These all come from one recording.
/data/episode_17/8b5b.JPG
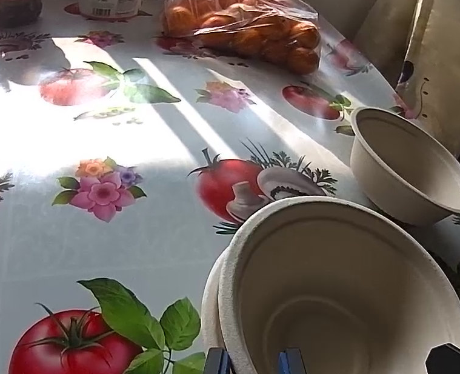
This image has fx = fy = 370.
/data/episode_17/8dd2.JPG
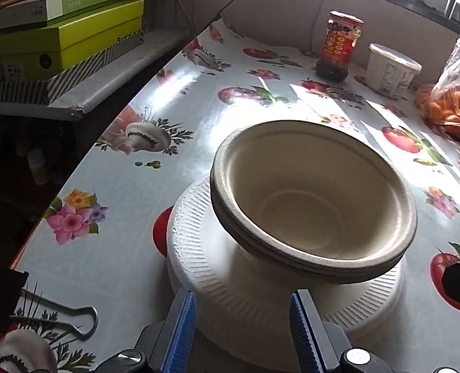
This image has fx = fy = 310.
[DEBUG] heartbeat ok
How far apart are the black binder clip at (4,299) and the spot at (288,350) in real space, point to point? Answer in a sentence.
distance from the black binder clip at (4,299) to the spot at (288,350) is roughly 7.8 inches

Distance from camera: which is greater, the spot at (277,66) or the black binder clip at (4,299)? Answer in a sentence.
Comparing the black binder clip at (4,299) and the spot at (277,66), the more distant object is the spot at (277,66).

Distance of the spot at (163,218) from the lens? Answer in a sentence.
Measured from the camera, the spot at (163,218) is 9.7 inches away.

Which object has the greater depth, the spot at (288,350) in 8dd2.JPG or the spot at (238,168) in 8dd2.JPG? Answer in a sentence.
Looking at the spot at (288,350) in 8dd2.JPG and the spot at (238,168) in 8dd2.JPG, the one further back is the spot at (238,168) in 8dd2.JPG.

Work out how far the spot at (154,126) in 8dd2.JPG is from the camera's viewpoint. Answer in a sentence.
The estimated depth of the spot at (154,126) in 8dd2.JPG from the camera is 13.6 inches.

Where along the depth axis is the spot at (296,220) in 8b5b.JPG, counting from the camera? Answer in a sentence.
The camera is separated from the spot at (296,220) in 8b5b.JPG by 7.0 inches.

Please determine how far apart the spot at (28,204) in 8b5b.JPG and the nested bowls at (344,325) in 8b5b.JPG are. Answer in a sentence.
A straight line from the spot at (28,204) in 8b5b.JPG to the nested bowls at (344,325) in 8b5b.JPG would be 7.9 inches long.

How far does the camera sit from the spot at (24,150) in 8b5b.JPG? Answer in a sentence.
The depth of the spot at (24,150) in 8b5b.JPG is 9.5 inches.

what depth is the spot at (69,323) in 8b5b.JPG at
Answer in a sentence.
As far as I can tell, the spot at (69,323) in 8b5b.JPG is 6.4 inches from the camera.

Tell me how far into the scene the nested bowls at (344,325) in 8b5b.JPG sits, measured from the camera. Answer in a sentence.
The range from the camera to the nested bowls at (344,325) in 8b5b.JPG is 7.3 inches.

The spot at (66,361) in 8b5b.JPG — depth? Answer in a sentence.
Seen from the camera, the spot at (66,361) in 8b5b.JPG lies at a depth of 5.9 inches.

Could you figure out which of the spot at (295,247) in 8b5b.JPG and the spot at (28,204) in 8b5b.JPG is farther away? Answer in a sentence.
Out of the spot at (295,247) in 8b5b.JPG and the spot at (28,204) in 8b5b.JPG, the one further from the camera is the spot at (28,204) in 8b5b.JPG.

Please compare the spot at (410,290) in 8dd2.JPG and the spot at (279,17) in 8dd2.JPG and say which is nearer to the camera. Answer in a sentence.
Looking at the spot at (410,290) in 8dd2.JPG and the spot at (279,17) in 8dd2.JPG, the camera sits closer to the spot at (410,290) in 8dd2.JPG.

